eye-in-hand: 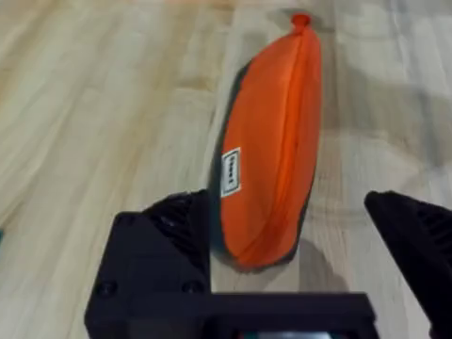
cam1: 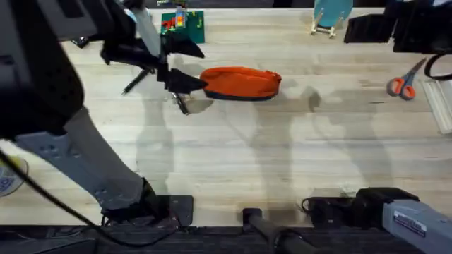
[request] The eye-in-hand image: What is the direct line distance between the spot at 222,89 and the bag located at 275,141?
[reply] Approximately 16.3 cm.
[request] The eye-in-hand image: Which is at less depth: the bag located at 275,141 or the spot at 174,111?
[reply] The bag located at 275,141.
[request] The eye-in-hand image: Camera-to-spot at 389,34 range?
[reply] Approximately 48.1 cm.
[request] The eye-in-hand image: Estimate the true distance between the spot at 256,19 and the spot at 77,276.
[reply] Approximately 37.0 cm.
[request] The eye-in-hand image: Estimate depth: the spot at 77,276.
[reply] Approximately 24.8 cm.
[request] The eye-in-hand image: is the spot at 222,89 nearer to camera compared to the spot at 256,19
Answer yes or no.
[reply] Yes.
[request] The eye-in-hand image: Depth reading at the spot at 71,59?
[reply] Approximately 36.2 cm.
